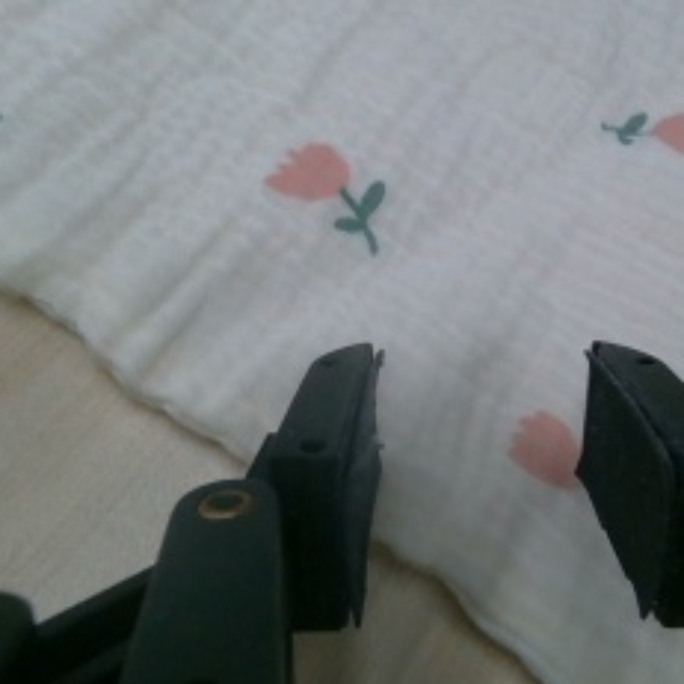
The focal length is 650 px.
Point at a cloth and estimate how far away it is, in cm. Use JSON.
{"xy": [478, 185], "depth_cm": 15.2}
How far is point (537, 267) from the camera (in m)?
0.146
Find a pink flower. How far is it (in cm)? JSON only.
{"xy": [543, 451], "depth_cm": 12.8}
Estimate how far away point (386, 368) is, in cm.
12.8
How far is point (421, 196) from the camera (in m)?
0.147
